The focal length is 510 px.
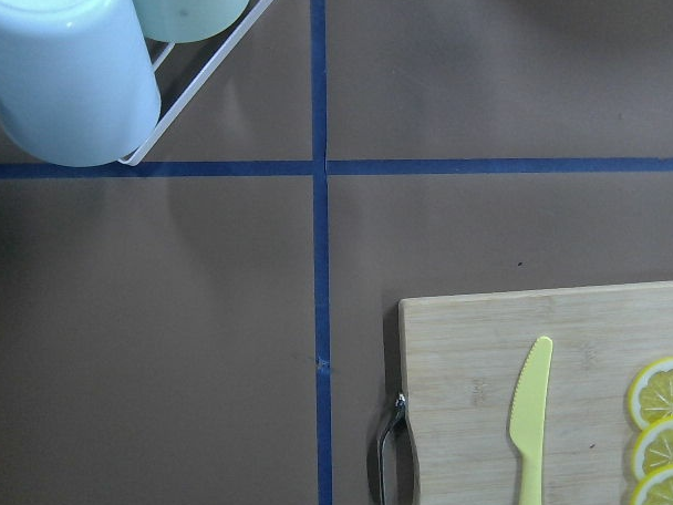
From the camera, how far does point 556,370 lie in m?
0.343

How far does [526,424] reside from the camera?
1.125 ft

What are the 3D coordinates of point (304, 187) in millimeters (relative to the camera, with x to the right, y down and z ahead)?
(-21, -43, 346)

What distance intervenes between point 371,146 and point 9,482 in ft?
1.092

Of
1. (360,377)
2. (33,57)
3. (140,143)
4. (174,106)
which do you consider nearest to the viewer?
(33,57)

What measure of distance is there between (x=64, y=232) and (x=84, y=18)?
192mm

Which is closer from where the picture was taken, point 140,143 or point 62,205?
point 140,143

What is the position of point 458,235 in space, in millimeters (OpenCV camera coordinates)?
(83, -12, 350)

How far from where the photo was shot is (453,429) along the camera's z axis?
1.126 feet

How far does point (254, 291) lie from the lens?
347mm

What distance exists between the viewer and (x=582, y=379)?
1.128 ft

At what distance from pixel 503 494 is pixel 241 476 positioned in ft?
0.583

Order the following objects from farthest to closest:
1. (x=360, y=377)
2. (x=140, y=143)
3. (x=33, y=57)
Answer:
(x=360, y=377) > (x=140, y=143) > (x=33, y=57)

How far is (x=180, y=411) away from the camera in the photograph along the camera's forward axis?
34.9cm

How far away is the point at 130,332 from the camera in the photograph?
1.133ft

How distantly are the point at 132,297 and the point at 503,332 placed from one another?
0.248 metres

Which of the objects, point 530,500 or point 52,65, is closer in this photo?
point 52,65

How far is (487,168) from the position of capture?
1.148 ft

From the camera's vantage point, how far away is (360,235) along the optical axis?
348 mm

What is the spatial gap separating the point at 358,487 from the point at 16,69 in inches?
12.28

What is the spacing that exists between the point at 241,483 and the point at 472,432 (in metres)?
0.160

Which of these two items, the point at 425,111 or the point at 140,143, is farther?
the point at 425,111

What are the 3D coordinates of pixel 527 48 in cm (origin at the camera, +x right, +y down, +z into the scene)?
(12.9, -13.8, 34.7)
